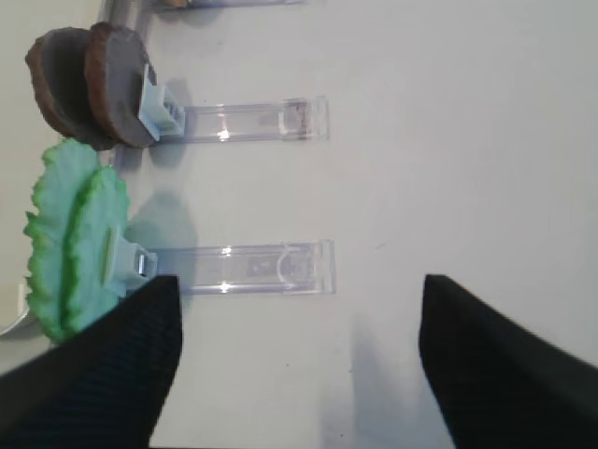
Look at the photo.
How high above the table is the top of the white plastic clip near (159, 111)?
Its top is 4.6cm up.

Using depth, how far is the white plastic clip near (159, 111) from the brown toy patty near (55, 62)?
About 7.3cm apart.

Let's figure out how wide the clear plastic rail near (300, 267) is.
About 3.3cm, judging by the image.

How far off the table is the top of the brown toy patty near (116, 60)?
Its top is 9.8cm up.

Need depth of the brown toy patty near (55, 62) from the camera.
Roughly 29.9cm from the viewpoint.

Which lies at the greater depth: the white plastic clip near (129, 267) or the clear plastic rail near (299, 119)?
The clear plastic rail is more distant.

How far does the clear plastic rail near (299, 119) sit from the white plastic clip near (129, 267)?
About 17.4cm, straight-line.

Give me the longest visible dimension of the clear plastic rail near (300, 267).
It measures roughly 12.8cm.

